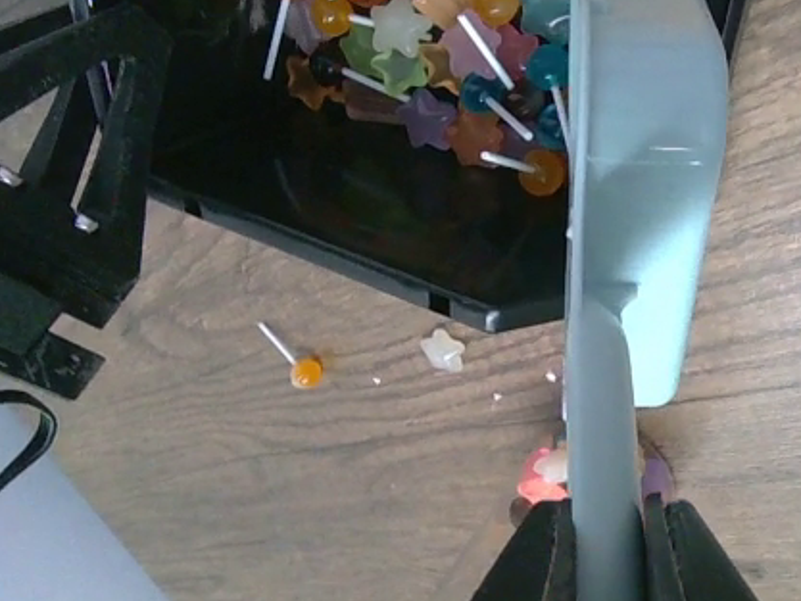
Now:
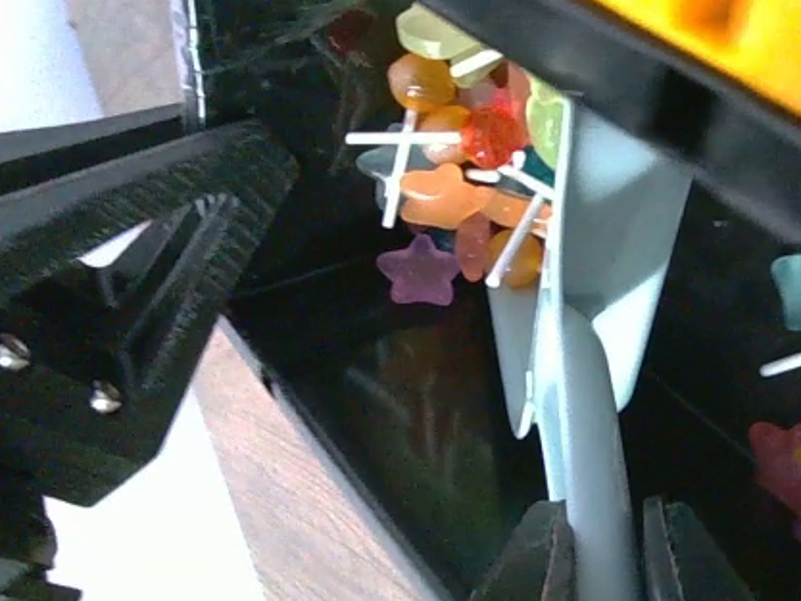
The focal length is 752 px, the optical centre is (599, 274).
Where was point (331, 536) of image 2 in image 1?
[226, 460]
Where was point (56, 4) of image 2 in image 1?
out of view
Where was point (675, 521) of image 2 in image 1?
on the gripper
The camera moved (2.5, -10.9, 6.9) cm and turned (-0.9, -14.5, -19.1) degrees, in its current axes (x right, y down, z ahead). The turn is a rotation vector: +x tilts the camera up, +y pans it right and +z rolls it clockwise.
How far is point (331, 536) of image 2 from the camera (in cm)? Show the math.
Match in image 1: (226, 460)
Lens distortion: small
With the camera's turn undone = (226, 460) rotated by (0.9, 14.5, 19.1) degrees = (405, 341)
Shift in y = 341 - 536 = -195 px
Pixels from centre = 341 - 274 = 67 px
Depth = (focal length · move down - pixels from centre · move ahead) / shift = (752 · (-10.9) - 67 · 6.9) / (-195) = (-8196.8 - 462.3) / (-195) = -8659.1 / (-195) = 44.4 cm
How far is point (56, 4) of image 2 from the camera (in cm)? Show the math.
Match in image 1: out of view, so can't triangulate
Depth by eye ≈ 55.5 cm
